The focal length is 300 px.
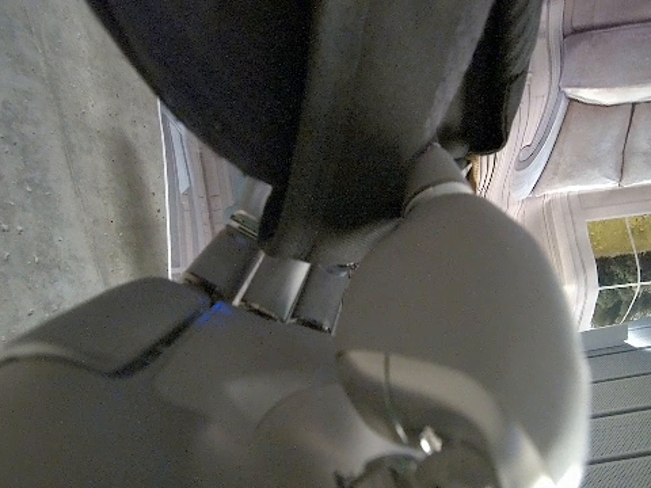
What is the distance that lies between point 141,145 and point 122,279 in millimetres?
276

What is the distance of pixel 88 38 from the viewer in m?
0.575

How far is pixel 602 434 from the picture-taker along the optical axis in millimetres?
1105

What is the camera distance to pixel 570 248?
57.8 cm

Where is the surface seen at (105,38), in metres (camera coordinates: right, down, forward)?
(-0.413, -0.359, 0.616)

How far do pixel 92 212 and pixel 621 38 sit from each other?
92.6 cm

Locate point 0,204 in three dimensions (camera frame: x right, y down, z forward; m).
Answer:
(-0.386, -0.044, 0.396)

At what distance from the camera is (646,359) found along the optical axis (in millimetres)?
1397

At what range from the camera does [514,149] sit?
51.9 cm

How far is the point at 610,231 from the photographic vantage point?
0.566m

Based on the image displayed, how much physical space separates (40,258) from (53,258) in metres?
0.017

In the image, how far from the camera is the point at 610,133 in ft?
1.816

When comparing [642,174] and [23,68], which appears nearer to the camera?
[23,68]

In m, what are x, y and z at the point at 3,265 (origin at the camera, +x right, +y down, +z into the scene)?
(-0.377, 0.024, 0.388)

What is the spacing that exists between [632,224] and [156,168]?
101.6 centimetres

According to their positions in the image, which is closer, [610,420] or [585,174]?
[585,174]

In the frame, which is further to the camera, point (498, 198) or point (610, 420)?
point (610, 420)

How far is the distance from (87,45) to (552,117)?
834 millimetres

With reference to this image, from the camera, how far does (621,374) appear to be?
1.344m

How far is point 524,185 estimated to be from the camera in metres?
0.571

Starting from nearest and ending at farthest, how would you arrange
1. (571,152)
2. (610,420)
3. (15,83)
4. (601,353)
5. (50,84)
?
(15,83), (50,84), (571,152), (610,420), (601,353)

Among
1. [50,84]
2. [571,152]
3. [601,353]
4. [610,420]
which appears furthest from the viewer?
[601,353]

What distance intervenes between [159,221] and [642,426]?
72.49 inches
